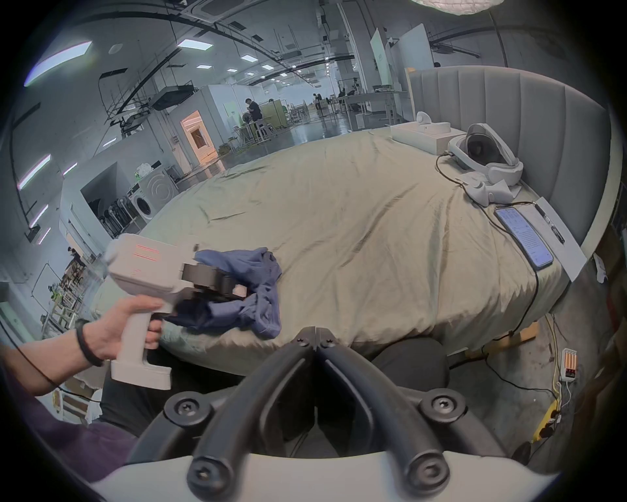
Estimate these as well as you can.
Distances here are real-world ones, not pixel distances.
Measured point to point, the spot at pixel x=265, y=116 and the spot at pixel x=405, y=177 are 696.3 centimeters apart.
The segment joining the spot at pixel x=286, y=232 and the spot at pixel x=352, y=224 has a length of 13.7 centimeters.
In camera coordinates, the spot at pixel x=434, y=283 has a depth of 21.8 centimeters.
The spot at pixel x=352, y=224 lies at roughly 35.1 centimeters from the camera.
The picture puts the spot at pixel x=405, y=177 at a depth of 43.0 centimeters.
